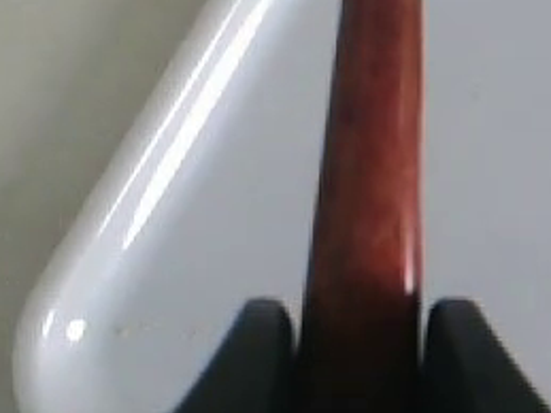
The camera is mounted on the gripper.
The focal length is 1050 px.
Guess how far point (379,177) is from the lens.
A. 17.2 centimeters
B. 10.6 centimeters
B
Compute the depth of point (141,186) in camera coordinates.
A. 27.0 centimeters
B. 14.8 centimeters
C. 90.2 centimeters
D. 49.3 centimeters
A
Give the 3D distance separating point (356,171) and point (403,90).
1.0 centimeters.
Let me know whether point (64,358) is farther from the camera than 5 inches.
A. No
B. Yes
B
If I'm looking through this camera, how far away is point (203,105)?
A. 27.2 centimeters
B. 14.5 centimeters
A
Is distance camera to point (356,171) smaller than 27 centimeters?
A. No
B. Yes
B
